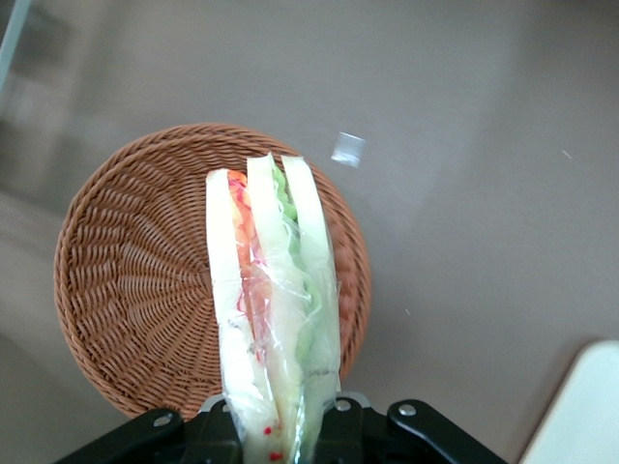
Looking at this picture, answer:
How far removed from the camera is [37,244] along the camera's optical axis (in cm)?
40.2

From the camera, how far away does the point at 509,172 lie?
37.5 cm

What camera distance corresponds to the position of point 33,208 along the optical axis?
0.400m

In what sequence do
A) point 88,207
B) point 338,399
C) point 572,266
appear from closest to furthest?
1. point 338,399
2. point 88,207
3. point 572,266

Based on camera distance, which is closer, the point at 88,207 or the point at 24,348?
the point at 88,207

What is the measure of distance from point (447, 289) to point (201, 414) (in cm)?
31.9

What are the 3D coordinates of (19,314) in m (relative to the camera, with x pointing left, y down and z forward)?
(0.320, 0.084, 0.408)

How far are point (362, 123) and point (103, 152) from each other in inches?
10.68

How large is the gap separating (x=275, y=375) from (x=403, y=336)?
12.24 inches

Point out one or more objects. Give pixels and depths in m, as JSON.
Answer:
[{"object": "wrapped sandwich", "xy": [274, 319], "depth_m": 0.110}, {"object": "wicker basket", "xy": [126, 290], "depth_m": 0.388}]

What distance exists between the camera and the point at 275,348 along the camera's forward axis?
0.352 ft

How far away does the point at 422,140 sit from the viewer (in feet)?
1.236

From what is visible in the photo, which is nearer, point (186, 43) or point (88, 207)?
point (88, 207)

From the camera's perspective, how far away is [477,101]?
1.220ft

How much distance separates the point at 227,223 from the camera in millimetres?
126

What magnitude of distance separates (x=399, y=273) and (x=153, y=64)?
0.333 metres

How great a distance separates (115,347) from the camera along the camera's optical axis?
375mm

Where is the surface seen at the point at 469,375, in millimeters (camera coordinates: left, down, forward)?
(-164, 144, 389)
